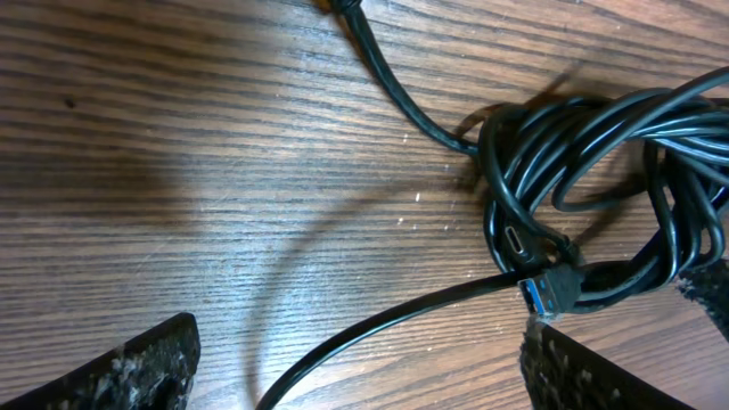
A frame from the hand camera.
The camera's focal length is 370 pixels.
> Work out how far left or right the plug located at (550,289) is from the claw.
A: right by 64 mm
B: left by 64 mm
A
> Give the depth of the plug located at (550,289) relative to the camera.
A: 126 mm
B: 200 mm
A
